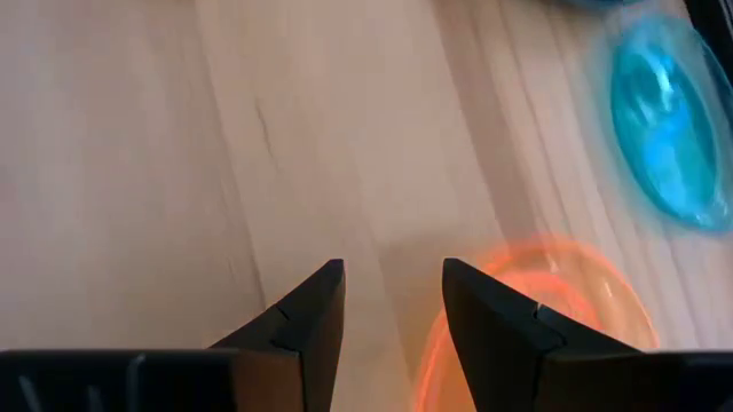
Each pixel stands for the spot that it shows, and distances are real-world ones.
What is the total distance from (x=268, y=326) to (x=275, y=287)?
0.070 meters

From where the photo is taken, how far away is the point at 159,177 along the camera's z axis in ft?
0.401

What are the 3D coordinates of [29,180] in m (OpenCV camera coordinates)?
(-0.097, -0.008, 0.107)

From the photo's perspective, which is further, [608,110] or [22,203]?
[608,110]

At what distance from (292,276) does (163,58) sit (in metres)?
0.089

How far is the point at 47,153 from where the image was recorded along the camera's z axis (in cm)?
11.0

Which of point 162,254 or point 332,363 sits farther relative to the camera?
point 162,254

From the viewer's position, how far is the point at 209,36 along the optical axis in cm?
13.7

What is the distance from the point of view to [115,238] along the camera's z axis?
0.374 feet

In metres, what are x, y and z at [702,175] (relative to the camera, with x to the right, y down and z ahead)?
(0.252, -0.025, 0.273)

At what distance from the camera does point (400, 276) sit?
0.155 metres

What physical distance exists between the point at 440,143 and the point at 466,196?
0.092ft

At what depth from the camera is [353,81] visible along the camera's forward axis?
0.528ft

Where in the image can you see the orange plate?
(556,287)

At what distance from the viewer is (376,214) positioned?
0.509ft

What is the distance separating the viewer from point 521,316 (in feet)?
0.231

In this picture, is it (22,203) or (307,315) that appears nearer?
(307,315)

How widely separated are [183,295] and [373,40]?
13.2 centimetres
